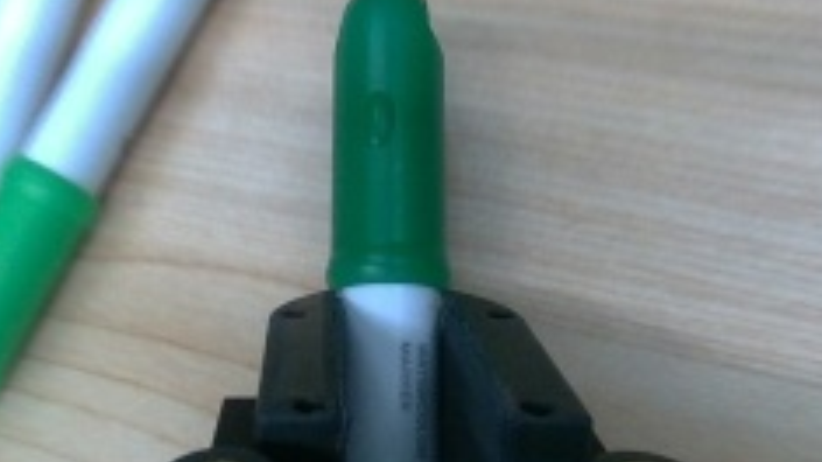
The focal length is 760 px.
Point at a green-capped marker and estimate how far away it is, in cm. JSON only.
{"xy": [386, 131], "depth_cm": 9.6}
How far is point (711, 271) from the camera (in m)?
0.12
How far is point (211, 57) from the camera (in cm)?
14.3
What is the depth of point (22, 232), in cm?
12.7
